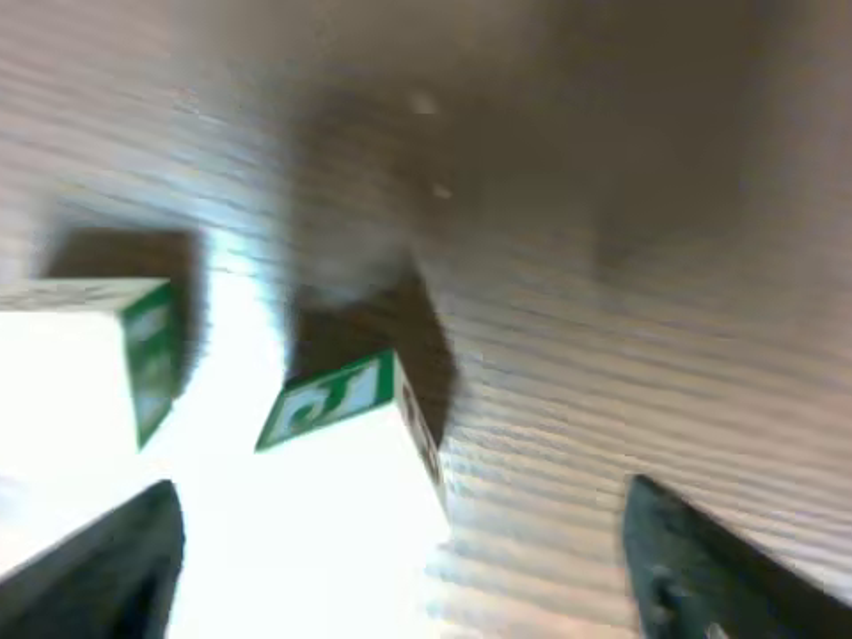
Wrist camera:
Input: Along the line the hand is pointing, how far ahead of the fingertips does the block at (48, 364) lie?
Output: 0.020 m
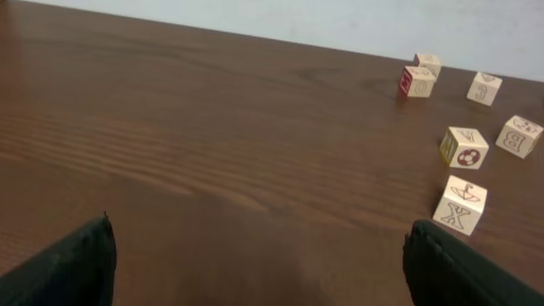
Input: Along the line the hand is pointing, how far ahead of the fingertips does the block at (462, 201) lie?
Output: 0.170 m
